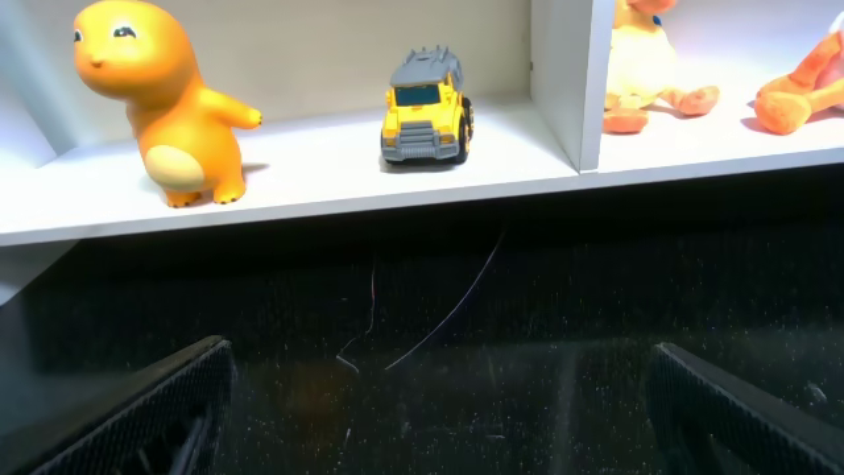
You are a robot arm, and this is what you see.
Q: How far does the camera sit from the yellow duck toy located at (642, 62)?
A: 32.2 centimeters
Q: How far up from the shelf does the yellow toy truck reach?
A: 6.8 centimeters
